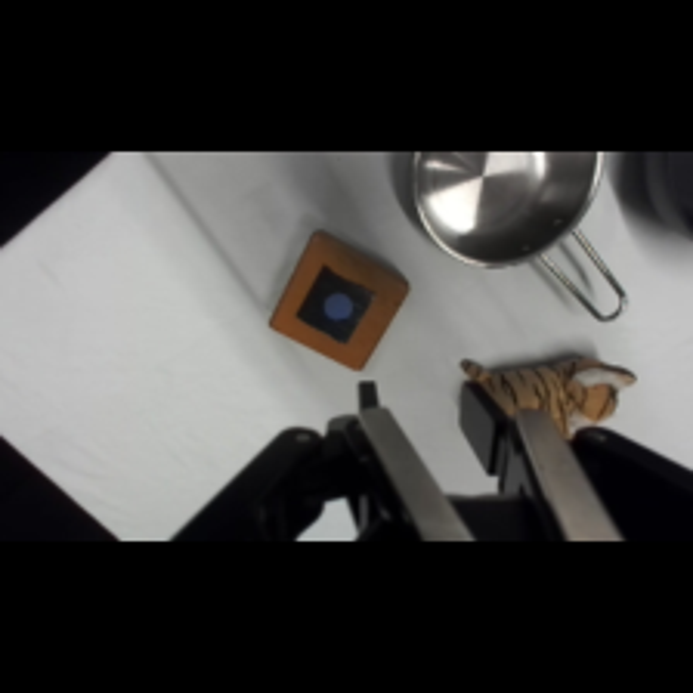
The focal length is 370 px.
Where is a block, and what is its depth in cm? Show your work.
Pixel: (338, 301)
Endpoints: (292, 277), (388, 325)
Size in pixels = sqrt((388 - 292)^2 + (325 - 277)^2) = 107 px
True size ≈ 8.8 cm
Distance = focal length * true size / size in pixels = 370 * 8.8 / 107 = 30.4 cm
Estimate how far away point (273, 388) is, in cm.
37.2
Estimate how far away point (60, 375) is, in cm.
36.8
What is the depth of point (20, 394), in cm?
37.5
